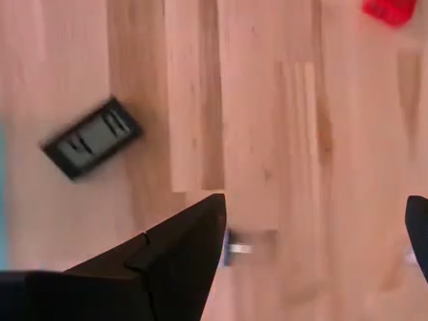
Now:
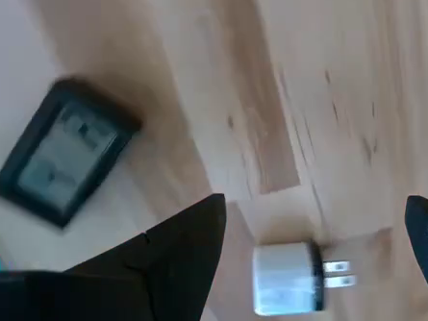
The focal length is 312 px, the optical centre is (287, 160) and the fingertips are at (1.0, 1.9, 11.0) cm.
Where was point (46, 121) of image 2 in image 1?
[92, 114]
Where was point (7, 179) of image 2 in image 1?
[53, 141]
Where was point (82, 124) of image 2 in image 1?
[113, 121]
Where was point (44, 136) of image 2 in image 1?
[87, 122]
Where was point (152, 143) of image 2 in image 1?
[145, 145]
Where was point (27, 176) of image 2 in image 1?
[65, 142]
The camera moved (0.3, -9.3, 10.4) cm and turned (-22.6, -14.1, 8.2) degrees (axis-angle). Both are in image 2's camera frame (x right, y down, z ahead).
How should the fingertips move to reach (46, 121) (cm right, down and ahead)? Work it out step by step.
Same point in image 1: (92, 114)
Lens distortion: small
Without the rotation = (92, 114) rotated by (22.6, 14.1, -8.2) degrees = (157, 13)
Disparity in x = 157 - 46 = 111 px
Pixels from centre = 157 - 287 = -130 px
Depth = (focal length · move right - pixels from centre · move ahead) / disparity = (312 · 0.3 - (-130) · 10.4) / 111 = (93.6 - (-1352)) / 111 = 1445.6 / 111 = 13.0 cm
Right of the camera ≈ -10.2 cm
Down from the camera ≈ -1.7 cm
Offset = (right, down, depth) - fingertips = (-10.2, -1.7, 13.0) - (1.0, 1.9, 11.0) = (-11.2, -3.6, 2.0) cm
Between the fingers? no
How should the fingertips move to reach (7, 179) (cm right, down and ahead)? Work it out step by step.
Same point in image 1: (53, 141)
Lens distortion: small
Without the rotation = (53, 141) rotated by (22.6, 14.1, -8.2) degrees = (135, 48)
Disparity in y = 48 - 179 = -131 px
Pixels from centre = 48 - 160 = -112 px
Depth = (focal length · move down - pixels from centre · move ahead) / disparity = (312 · (-9.3) - (-112) · 10.4) / (-131) = (-2901.6 - (-1164.8)) / (-131) = -1736.8 / (-131) = 13.3 cm
Right of the camera ≈ -12.1 cm
Down from the camera ≈ 0.8 cm
Offset = (right, down, depth) - fingertips = (-12.1, 0.8, 13.3) - (1.0, 1.9, 11.0) = (-13.1, -1.1, 2.3) cm
Between the fingers? no
